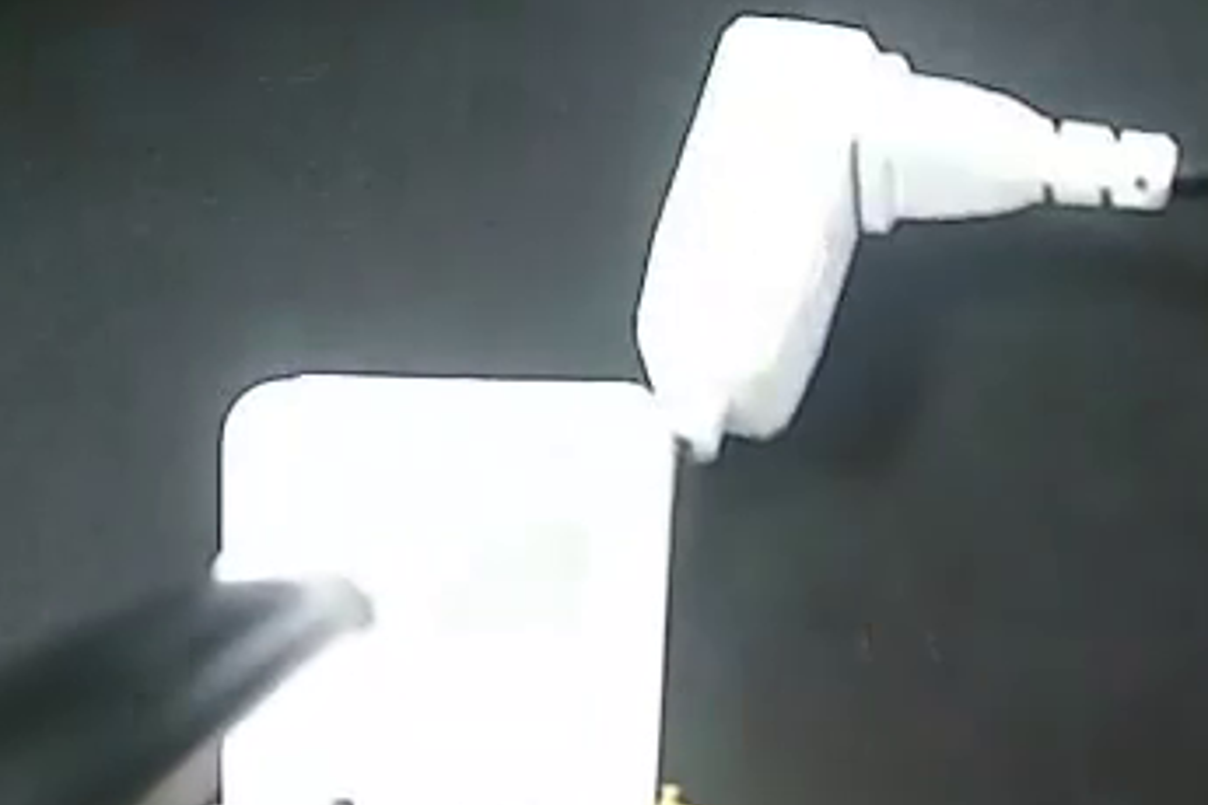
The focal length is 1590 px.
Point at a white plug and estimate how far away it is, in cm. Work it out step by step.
Position in the image: (439, 796)
Opposite edges: (226, 757), (657, 770)
Span in the image = √((657 − 226)² + (770 − 757)²) = 431 px
True span ≈ 3.3 cm
Depth = focal length × true span / span in the image = 1590 × 3.3 / 431 = 12.2 cm
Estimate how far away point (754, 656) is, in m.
0.211
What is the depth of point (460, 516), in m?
0.118
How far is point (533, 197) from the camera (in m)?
0.245
